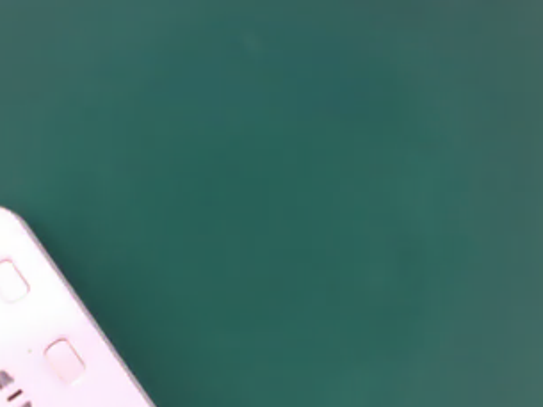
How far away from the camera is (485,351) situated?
0.389 meters

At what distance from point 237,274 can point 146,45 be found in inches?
4.68

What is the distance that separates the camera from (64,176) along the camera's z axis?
14.82 inches

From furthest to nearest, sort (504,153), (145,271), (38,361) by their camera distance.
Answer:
(504,153) → (145,271) → (38,361)

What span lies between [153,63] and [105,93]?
2.7 centimetres

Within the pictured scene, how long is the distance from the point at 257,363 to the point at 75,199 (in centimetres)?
11.5

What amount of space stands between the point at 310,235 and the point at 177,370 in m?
0.090

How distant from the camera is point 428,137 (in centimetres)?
40.1

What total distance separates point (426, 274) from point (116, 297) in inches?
5.86

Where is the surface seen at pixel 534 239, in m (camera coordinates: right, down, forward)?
(0.128, 0.018, 0.400)

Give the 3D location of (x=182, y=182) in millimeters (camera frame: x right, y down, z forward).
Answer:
(-42, -10, 383)

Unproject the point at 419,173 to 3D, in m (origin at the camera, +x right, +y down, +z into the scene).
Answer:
(0.072, -0.015, 0.398)

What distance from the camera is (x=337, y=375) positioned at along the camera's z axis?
379 mm

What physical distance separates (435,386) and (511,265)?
0.230 ft

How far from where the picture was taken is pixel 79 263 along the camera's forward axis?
37.2 centimetres

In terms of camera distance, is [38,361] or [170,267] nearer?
[38,361]

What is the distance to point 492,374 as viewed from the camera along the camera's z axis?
15.26 inches

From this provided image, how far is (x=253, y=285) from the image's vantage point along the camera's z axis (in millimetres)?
380

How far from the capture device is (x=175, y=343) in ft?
1.219

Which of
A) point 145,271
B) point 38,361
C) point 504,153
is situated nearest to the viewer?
point 38,361

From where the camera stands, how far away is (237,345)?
1.230 feet

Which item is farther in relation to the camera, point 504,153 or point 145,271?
point 504,153

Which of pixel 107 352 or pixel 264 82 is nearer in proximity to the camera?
pixel 107 352
